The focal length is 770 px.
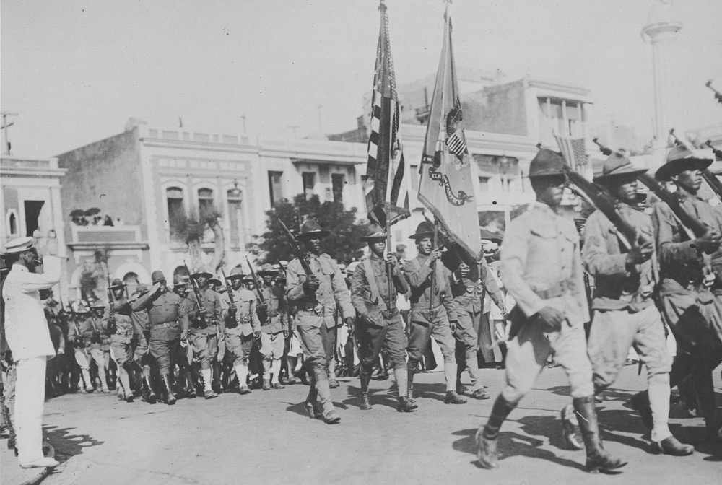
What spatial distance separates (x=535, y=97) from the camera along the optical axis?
147 feet

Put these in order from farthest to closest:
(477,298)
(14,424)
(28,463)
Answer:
1. (477,298)
2. (14,424)
3. (28,463)

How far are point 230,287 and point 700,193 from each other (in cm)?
832

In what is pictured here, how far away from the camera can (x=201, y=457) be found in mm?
7125

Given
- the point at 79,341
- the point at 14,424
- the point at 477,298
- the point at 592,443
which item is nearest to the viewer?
the point at 592,443

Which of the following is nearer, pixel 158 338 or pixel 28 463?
pixel 28 463

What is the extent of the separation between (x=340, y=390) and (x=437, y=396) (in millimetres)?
2038

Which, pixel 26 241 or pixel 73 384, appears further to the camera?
pixel 73 384

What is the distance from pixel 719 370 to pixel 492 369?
3.60 metres

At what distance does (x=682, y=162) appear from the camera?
6414 mm

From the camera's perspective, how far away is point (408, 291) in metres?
9.26

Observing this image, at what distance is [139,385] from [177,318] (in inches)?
88.4

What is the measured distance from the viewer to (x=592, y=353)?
5883 mm

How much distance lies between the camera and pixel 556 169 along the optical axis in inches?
226

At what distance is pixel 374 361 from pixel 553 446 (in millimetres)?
3314

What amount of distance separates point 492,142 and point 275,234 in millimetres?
14207

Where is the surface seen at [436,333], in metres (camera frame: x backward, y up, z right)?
(-9.40, -1.11, 0.92)

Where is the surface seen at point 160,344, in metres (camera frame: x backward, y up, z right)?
(-11.92, -1.58, -3.09)

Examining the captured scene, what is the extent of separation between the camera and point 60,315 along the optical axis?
54.9ft

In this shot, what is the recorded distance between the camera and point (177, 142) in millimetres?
33906

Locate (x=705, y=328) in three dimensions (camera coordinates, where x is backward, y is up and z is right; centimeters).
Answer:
(-620, -69, 277)

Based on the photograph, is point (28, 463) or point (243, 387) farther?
point (243, 387)

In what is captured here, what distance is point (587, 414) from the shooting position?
540cm
